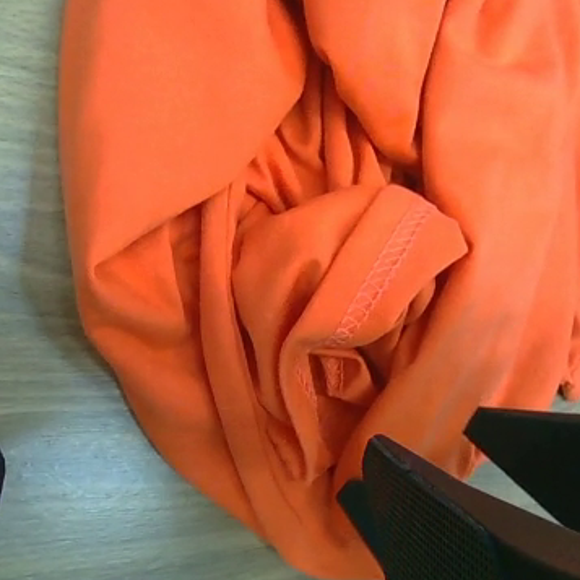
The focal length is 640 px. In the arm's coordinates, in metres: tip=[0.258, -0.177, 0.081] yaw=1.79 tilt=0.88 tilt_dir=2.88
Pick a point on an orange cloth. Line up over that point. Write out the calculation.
Orange cloth: pixel (348, 189)
Going straight down, the gripper lands at: (84, 406)
Gap right in the picture ≈ 0.072 m
Gap up in the picture ≈ 0.068 m
Picture right, in the arm's axes = (cos(yaw), sin(yaw)) = (cos(1.79), sin(1.79)) = (-0.217, 0.976)
Picture up, in the arm's axes = (-sin(yaw), cos(yaw)) = (-0.976, -0.217)
Move = gap right * picture right + gap up * picture up = 0.072 * (-0.217, 0.976) + 0.068 * (-0.976, -0.217) = (-0.082, 0.056) m
Goal = tip + move = (0.258, -0.177) + (-0.082, 0.056) = (0.176, -0.121) m
Distance to move = sqrt((-0.082)^2 + 0.056^2) = 0.099 m
Already lined up (within 0.02 m)? 0.099 >= 0.02, so no
